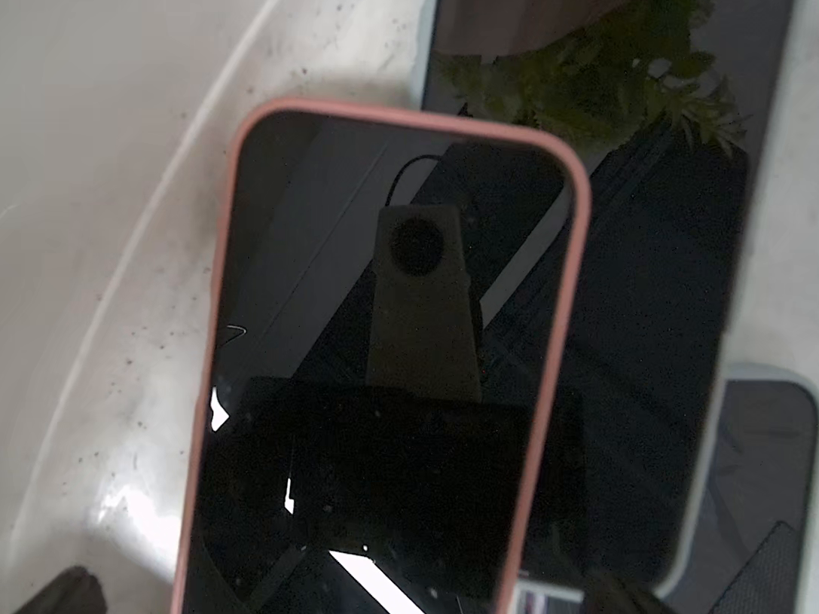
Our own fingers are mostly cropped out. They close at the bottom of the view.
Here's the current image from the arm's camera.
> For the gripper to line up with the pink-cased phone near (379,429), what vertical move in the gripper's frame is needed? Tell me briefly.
The pink-cased phone near (379,429) is 0.6 inches up.
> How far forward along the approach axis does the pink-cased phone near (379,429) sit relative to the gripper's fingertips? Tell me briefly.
0.9 inches.
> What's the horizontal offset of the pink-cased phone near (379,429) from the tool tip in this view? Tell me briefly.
0.3 inches right, more or less.
